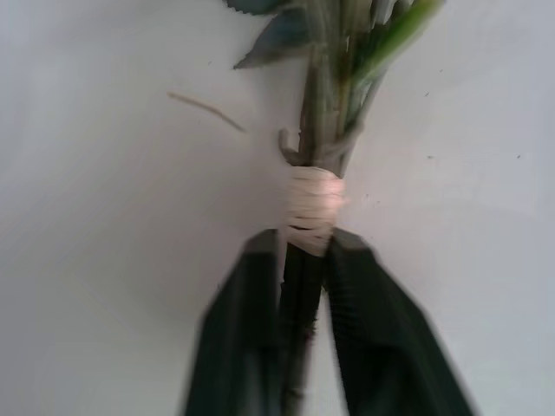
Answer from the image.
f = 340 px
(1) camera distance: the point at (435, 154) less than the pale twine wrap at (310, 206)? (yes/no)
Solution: no
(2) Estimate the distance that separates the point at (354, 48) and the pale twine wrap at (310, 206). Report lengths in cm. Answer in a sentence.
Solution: The point at (354, 48) and the pale twine wrap at (310, 206) are 3.9 centimeters apart.
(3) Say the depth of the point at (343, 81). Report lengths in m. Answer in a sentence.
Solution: The point at (343, 81) lies at roughly 0.083 meters from the camera.
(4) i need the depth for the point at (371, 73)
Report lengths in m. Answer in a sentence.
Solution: In camera coordinates, the point at (371, 73) has a depth of 0.083 meters.
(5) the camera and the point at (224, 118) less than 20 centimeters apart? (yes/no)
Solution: yes
